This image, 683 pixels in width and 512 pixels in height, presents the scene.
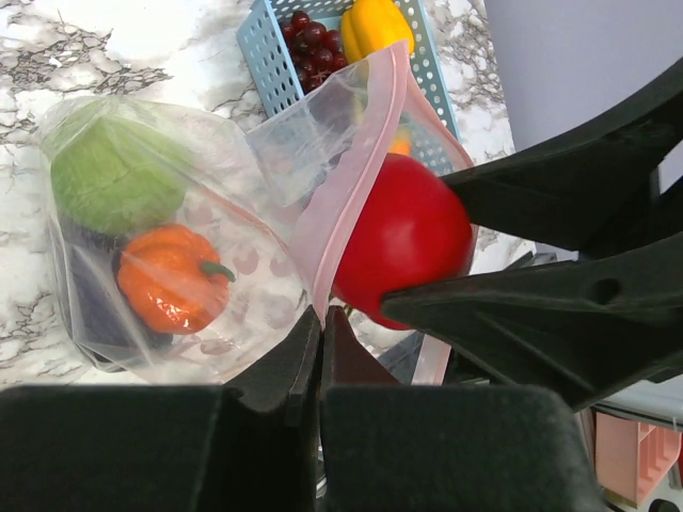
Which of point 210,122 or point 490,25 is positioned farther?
point 490,25

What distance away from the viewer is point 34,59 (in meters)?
0.334

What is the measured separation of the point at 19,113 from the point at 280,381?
376 millimetres

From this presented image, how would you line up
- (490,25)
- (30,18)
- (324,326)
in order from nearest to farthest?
(324,326) → (30,18) → (490,25)

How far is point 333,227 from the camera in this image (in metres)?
0.145

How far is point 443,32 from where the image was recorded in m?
0.630

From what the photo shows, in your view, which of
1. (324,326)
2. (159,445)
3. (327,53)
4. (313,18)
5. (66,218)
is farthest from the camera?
(313,18)

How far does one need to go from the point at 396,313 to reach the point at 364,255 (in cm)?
2.8

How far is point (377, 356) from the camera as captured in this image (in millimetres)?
553

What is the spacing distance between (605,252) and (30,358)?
40.5cm

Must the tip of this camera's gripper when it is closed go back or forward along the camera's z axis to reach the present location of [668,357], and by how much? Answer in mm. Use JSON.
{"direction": "back", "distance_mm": 34}

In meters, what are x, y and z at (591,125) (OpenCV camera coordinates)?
(0.095, -0.052, 0.160)

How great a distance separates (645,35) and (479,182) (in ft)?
1.984

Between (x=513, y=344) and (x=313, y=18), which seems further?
(x=313, y=18)

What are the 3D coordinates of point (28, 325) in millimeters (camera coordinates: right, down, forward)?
(-254, 52, 331)

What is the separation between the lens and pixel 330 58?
1.440ft

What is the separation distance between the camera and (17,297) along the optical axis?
32.7cm

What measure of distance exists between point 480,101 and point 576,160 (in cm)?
58.7

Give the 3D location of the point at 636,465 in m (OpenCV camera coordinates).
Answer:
(0.609, 0.427, 0.864)

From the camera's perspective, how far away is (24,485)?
0.029 m

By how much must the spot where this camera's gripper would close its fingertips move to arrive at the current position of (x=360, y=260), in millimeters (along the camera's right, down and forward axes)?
(12, -19, 10)

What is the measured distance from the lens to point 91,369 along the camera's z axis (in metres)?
0.358

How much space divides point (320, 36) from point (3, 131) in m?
0.295

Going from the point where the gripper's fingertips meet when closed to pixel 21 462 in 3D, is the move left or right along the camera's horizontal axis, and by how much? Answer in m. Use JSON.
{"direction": "left", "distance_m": 0.016}

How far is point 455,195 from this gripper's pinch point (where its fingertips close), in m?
0.077

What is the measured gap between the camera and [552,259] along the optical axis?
32.22 inches

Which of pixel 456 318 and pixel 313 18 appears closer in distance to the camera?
pixel 456 318
